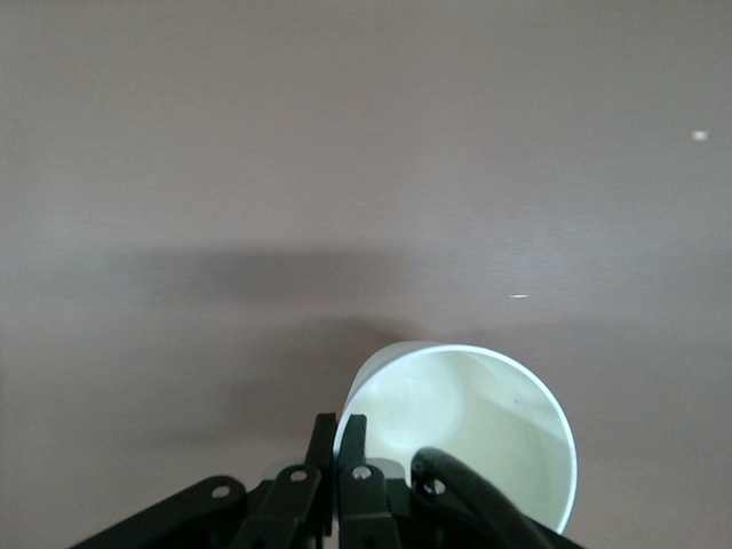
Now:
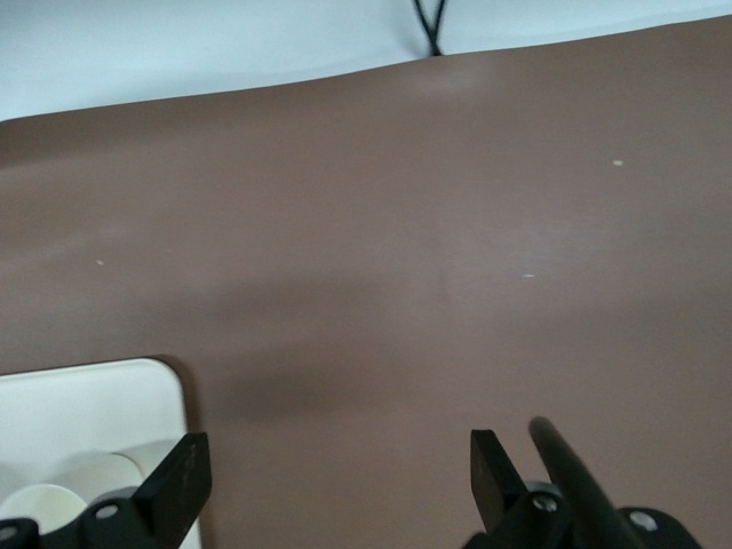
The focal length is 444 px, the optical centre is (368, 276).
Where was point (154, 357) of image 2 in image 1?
out of view
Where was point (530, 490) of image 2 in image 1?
on the gripper
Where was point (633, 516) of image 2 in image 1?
on the gripper
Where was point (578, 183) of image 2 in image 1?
[625, 159]
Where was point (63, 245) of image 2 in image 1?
out of view
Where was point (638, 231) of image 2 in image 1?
[713, 253]
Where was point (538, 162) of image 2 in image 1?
[565, 115]
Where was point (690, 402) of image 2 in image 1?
out of view
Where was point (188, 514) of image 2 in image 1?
on the gripper
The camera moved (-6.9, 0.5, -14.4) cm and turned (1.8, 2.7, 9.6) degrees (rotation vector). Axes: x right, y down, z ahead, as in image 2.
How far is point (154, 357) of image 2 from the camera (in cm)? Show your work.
Same point in image 1: out of view, so can't triangulate
Depth ≈ 39.1 cm
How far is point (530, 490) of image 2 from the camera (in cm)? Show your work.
Same point in image 1: it moves with the camera, so can't triangulate
Depth ≈ 11.1 cm
